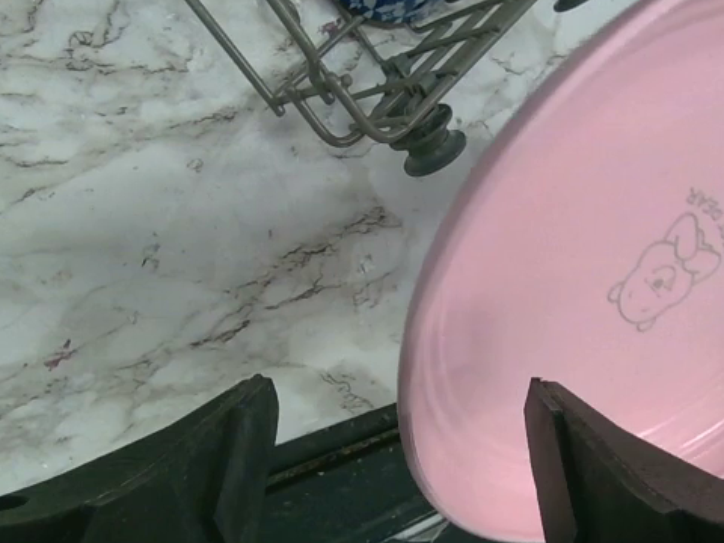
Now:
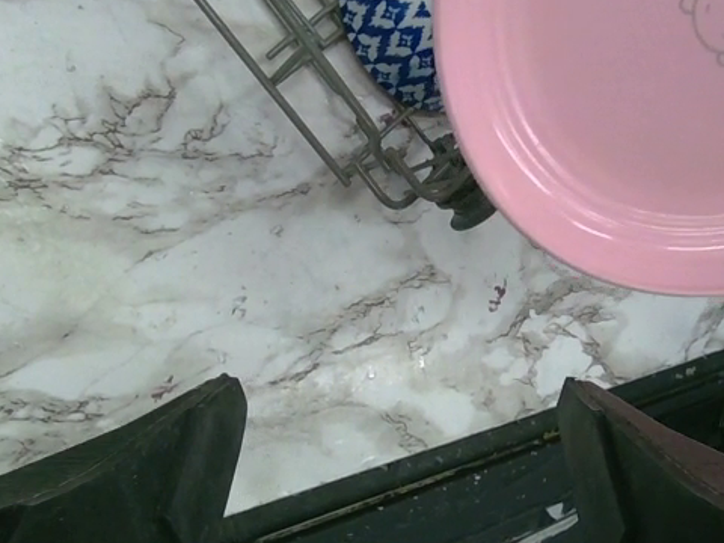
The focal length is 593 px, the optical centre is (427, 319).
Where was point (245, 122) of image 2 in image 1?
[149, 26]
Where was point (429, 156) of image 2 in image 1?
[380, 79]
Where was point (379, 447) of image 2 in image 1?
[320, 409]
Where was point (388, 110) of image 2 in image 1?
[332, 19]
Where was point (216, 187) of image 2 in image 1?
[115, 109]
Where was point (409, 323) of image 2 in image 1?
[354, 273]
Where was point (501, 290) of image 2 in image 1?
hidden
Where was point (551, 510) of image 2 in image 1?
hidden
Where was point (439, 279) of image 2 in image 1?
[390, 223]
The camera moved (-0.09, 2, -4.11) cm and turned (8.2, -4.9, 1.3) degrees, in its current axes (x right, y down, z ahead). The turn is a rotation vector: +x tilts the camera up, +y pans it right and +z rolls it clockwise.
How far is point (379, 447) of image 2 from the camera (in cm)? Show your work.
In image 1: (320, 409)
Lens distortion: small
Without the rotation = (320, 409) rotated by (-8.2, 4.9, -1.3) degrees = (372, 499)
Parallax in y = 499 − 447 = 52 px
Pixels from centre = 499 − 319 = 180 px
Depth = (focal length × move down − pixels from centre × move ahead) ÷ parallax = (593 × 2 − 180 × (-4.11)) ÷ 52 = (1186 − (-739.8)) ÷ 52 = 1925.8 ÷ 52 = 37.0 cm
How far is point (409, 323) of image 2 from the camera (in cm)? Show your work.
In image 1: (354, 273)
Lens distortion: small
Without the rotation = (354, 273) rotated by (-8.2, 4.9, -1.3) degrees = (405, 359)
Parallax in y = 359 − 323 = 36 px
Pixels from centre = 359 − 319 = 40 px
Depth = (focal length × move down − pixels from centre × move ahead) ÷ parallax = (593 × 2 − 40 × (-4.11)) ÷ 36 = (1186 − (-164.4)) ÷ 36 = 1350.4 ÷ 36 = 37.5 cm
